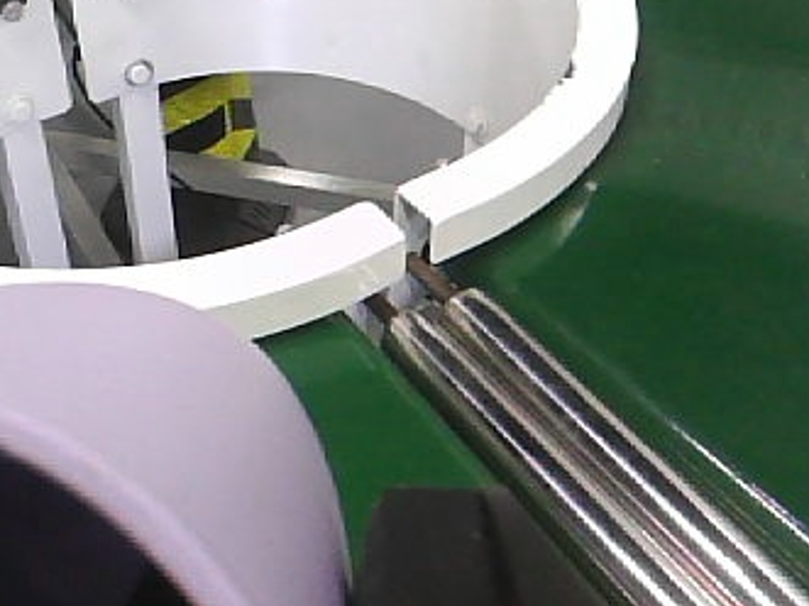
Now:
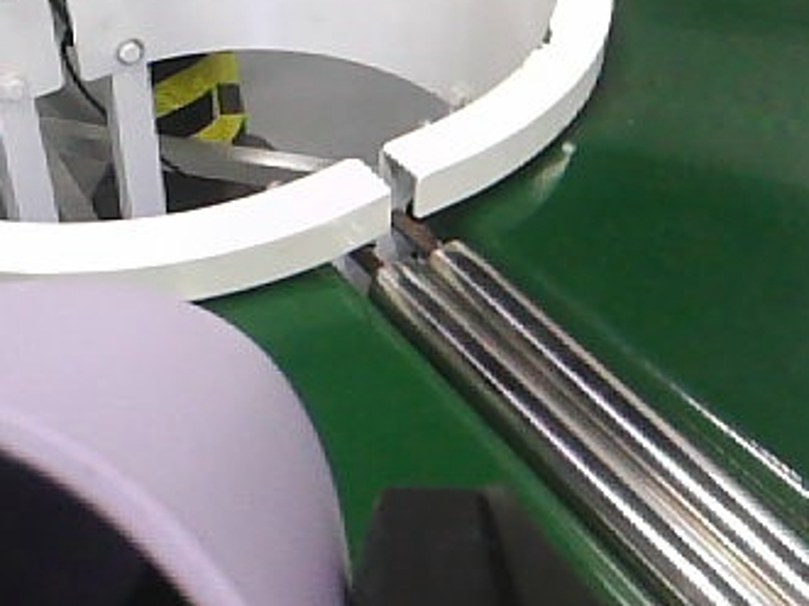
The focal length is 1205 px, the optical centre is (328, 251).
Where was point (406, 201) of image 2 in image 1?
[421, 244]
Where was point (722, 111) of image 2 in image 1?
[751, 150]
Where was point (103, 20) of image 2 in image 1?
[112, 41]
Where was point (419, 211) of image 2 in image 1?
[434, 256]
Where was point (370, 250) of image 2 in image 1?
[383, 297]
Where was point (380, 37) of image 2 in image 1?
[395, 61]
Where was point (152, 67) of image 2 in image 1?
[162, 87]
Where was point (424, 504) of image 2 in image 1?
on the gripper
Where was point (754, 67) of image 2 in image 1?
[784, 102]
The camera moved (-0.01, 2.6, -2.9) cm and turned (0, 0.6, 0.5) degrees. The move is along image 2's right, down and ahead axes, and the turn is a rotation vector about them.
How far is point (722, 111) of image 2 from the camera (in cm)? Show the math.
In image 1: (751, 150)
Lens distortion: small
With the camera's turn undone = (751, 150) rotated by (0, -0.6, -0.5) degrees = (736, 147)
Disparity in y = 147 - 111 = 36 px
Pixels from centre = 147 - 251 = -104 px
Depth = (focal length * move down - pixels from centre * move ahead) / disparity = (1205 * 2.6 - (-104) * (-2.9)) / 36 = (3133 - 301.6) / 36 = 2831.4 / 36 = 78.7 cm
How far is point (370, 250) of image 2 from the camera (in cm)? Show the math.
In image 1: (383, 297)
Lens distortion: small
With the camera's turn undone = (383, 297) rotated by (0, -0.6, -0.5) degrees = (371, 297)
Disparity in y = 297 - 250 = 47 px
Pixels from centre = 297 - 251 = 46 px
Depth = (focal length * move down - pixels from centre * move ahead) / disparity = (1205 * 2.6 - 46 * (-2.9)) / 47 = (3133 - (-133.4)) / 47 = 3266.4 / 47 = 69.5 cm
